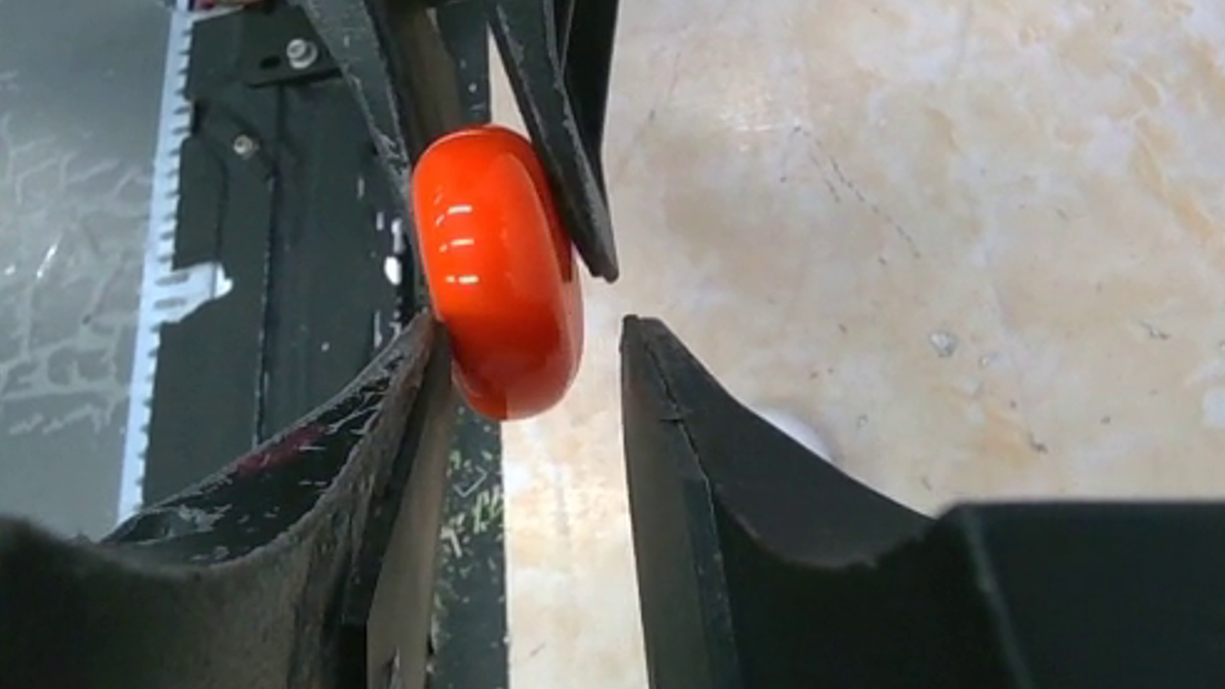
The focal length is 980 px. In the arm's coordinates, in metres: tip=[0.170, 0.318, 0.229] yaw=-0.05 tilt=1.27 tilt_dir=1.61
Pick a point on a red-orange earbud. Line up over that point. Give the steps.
Red-orange earbud: pixel (495, 245)
Going straight down, the gripper lands at: (550, 341)
Offset right in the image ≈ -0.006 m
Offset up in the image ≈ 0.013 m
Image right, in the arm's axes = (cos(yaw), sin(yaw)) = (cos(-0.05), sin(-0.05)) = (0.999, -0.050)
Image up, in the arm's axes = (-sin(yaw), cos(yaw)) = (0.050, 0.999)
Move = offset right × image right + offset up × image up = -0.006 × (0.999, -0.050) + 0.013 × (0.050, 0.999) = (-0.005, 0.013) m
Target = tip + move = (0.170, 0.318) + (-0.005, 0.013) = (0.165, 0.331) m
Length of the move = √((-0.005)² + 0.013²) = 0.014 m
Lined up already (within 0.02 m)? 0.014 < 0.02, so yes
